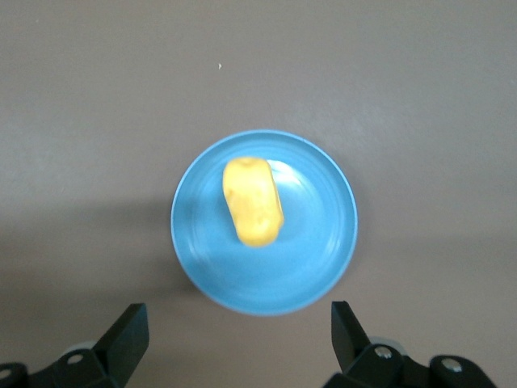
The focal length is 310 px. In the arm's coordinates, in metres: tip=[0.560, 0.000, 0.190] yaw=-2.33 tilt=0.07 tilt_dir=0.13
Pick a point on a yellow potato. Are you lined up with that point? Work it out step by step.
Yellow potato: at (250, 190)
Spot straight below the gripper: (255, 245)
Error right in the picture: about -0.004 m
Error up in the picture: about 0.054 m
Picture right, in the arm's axes = (cos(yaw), sin(yaw)) = (cos(-2.33), sin(-2.33)) = (-0.688, -0.725)
Picture up, in the arm's axes = (-sin(yaw), cos(yaw)) = (0.725, -0.688)
Move = error right * picture right + error up * picture up = -0.004 * (-0.688, -0.725) + 0.054 * (0.725, -0.688) = (0.042, -0.034) m
Target = tip + move = (0.560, 0.000) + (0.042, -0.034) = (0.602, -0.034) m
Distance to move = sqrt(0.042^2 + (-0.034)^2) = 0.054 m
Lined up (within 0.02 m)? 0.054 >= 0.02, so no
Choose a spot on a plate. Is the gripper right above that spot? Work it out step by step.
Plate: at (273, 279)
Spot straight below the gripper: (255, 245)
Error right in the picture: about 0.016 m
Error up in the picture: about -0.049 m
Picture right, in the arm's axes = (cos(yaw), sin(yaw)) = (cos(-2.33), sin(-2.33)) = (-0.688, -0.725)
Picture up, in the arm's axes = (-sin(yaw), cos(yaw)) = (0.725, -0.688)
Move = error right * picture right + error up * picture up = 0.016 * (-0.688, -0.725) + (-0.049) * (0.725, -0.688) = (-0.047, 0.022) m
Target = tip + move = (0.560, 0.000) + (-0.047, 0.022) = (0.513, 0.022) m
Distance to move = sqrt((-0.047)^2 + 0.022^2) = 0.052 m
Lined up (within 0.02 m)? 0.052 >= 0.02, so no
